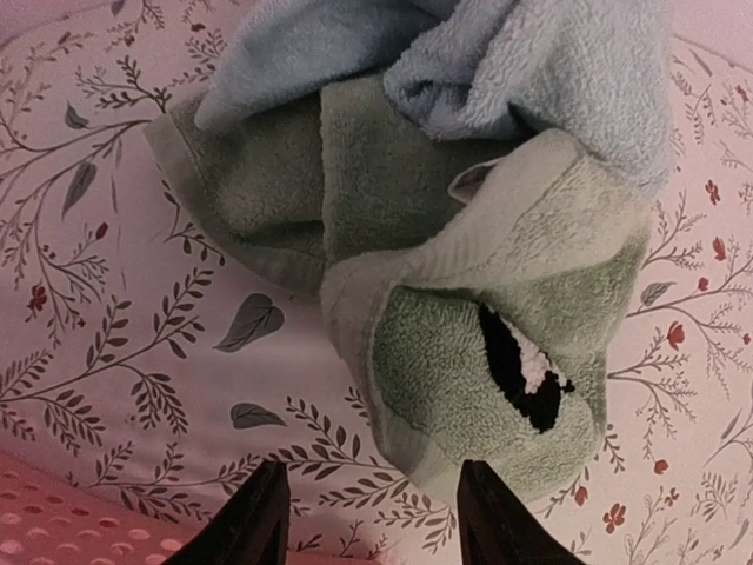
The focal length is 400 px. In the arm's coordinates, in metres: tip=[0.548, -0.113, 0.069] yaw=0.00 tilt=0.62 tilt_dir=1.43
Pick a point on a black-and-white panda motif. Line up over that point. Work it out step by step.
Black-and-white panda motif: at (524, 371)
Going straight down, the gripper lands at: (359, 428)
Gap right in the picture ≈ 0.049 m
Gap up in the picture ≈ 0.025 m
Picture right, in the arm's axes = (cos(yaw), sin(yaw)) = (cos(0.00), sin(0.00)) = (1.000, 0.000)
Picture up, in the arm's axes = (-sin(yaw), cos(yaw)) = (0.000, 1.000)
Move = gap right * picture right + gap up * picture up = 0.049 * (1.000, 0.000) + 0.025 * (0.000, 1.000) = (0.049, 0.025) m
Goal = tip + move = (0.548, -0.113) + (0.049, 0.025) = (0.597, -0.088) m
Distance to move = sqrt(0.049^2 + 0.025^2) = 0.055 m
Lined up to begin with (within 0.02 m)? 0.055 >= 0.02, so no
